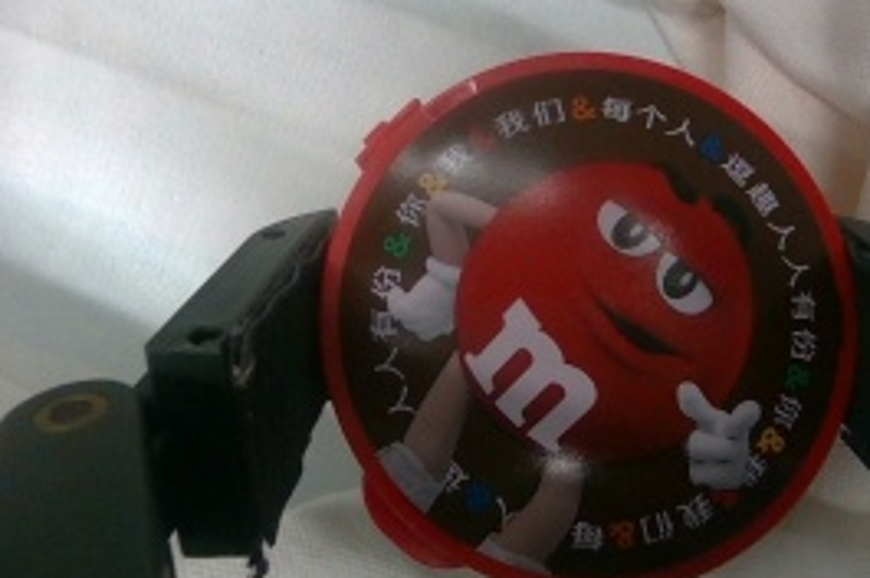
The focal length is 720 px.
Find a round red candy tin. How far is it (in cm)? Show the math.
Location: (586, 330)
Edge pixels: (323, 323), (851, 323)
Apparent size = 851 - 323 = 528 px
Actual size ≈ 6.2 cm
Distance = focal length · actual size / apparent size = 720 · 6.2 / 528 = 8.5 cm
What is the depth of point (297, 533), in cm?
10.9
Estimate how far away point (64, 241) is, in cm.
15.3
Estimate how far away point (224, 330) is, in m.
0.067
